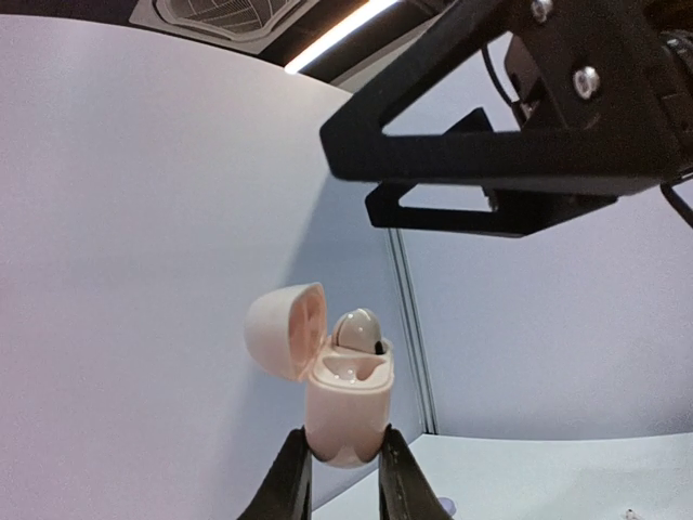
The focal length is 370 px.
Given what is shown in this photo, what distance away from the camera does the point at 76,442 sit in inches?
14.12

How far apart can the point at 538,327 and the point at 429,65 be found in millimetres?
770

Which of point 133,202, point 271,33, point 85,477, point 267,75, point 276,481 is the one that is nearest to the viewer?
point 276,481

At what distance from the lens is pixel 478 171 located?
75mm

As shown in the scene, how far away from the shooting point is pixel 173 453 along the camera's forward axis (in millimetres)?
454

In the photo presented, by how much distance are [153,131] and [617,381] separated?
98.5cm

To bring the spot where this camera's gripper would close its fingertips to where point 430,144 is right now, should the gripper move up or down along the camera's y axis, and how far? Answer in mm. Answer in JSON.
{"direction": "up", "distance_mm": 77}

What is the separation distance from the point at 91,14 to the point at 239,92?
161.4 centimetres

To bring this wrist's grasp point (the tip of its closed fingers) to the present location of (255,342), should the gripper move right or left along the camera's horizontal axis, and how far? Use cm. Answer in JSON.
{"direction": "left", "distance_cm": 2.2}

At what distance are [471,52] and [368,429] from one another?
9.2 cm

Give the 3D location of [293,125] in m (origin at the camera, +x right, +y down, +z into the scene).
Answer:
(-0.109, -0.285, 0.773)

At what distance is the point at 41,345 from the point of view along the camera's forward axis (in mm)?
359

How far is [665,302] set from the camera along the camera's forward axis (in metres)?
0.51

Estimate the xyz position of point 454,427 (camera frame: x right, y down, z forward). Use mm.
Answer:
(286, 446, 858)

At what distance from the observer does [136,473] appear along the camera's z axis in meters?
0.41

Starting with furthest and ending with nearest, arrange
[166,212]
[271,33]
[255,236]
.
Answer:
[271,33], [255,236], [166,212]

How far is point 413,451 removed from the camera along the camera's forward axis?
0.77 meters

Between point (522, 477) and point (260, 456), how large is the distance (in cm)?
47.1

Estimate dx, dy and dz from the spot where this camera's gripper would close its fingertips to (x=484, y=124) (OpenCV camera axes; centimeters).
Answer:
(6.8, -11.6, 7.0)

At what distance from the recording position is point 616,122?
2.29 inches

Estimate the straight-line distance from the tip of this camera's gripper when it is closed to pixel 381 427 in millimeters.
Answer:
19

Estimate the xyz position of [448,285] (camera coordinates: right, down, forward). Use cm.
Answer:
(25.1, 7.3, 85.8)

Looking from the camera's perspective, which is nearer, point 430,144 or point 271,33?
point 430,144

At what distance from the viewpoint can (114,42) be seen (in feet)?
1.59

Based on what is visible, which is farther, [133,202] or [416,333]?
[416,333]

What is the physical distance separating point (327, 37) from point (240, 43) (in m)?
0.56

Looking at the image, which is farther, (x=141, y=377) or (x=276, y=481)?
(x=141, y=377)
